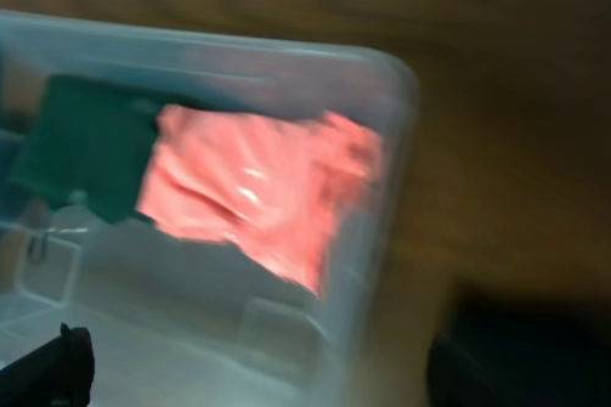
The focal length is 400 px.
the container located at (224, 348) distance from lens (millimetres) = 380
the pink garment located at (256, 177) distance to camera (millimetres) = 332
fingertip-to-pink garment located at (256, 177) lateral offset (millimetres) = left 4
L/R of the container located at (224, 348) w.r.t. gripper = left
